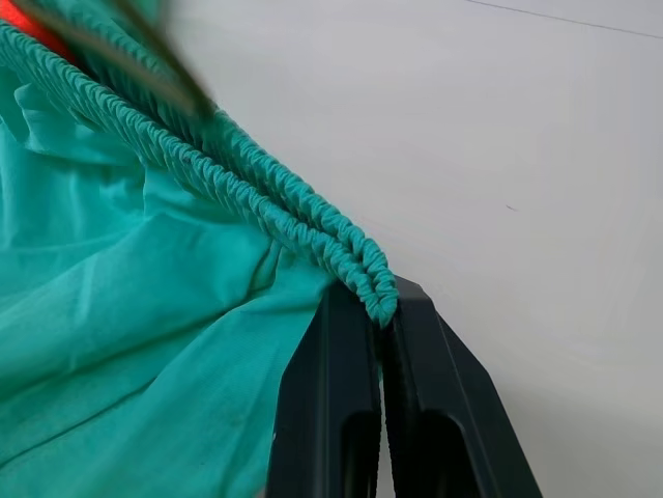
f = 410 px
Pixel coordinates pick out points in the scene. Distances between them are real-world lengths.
distance pixel (238, 394) to pixel (303, 196) = 5 cm.
pixel (340, 245)-to-pixel (246, 286) depth gap = 3 cm.
depth of pixel (303, 196) = 8 cm.
distance between pixel (340, 245) and pixel (230, 408) = 5 cm.
pixel (230, 408) depth from viewpoint = 10 cm.
direct distance pixel (282, 299)–pixel (209, 330) = 2 cm.
pixel (209, 330) z-depth = 10 cm.
